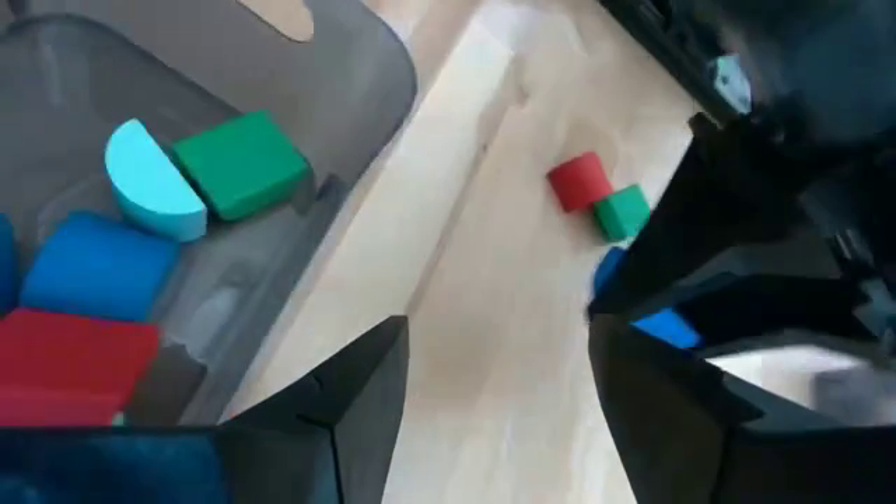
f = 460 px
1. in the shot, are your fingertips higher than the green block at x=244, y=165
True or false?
false
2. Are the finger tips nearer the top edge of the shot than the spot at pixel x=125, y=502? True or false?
true
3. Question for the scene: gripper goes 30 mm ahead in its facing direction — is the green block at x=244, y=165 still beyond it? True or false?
true
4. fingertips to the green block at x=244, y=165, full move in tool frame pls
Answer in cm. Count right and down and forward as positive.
-8.6, -2.8, 6.8
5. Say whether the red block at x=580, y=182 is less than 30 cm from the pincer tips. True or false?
true
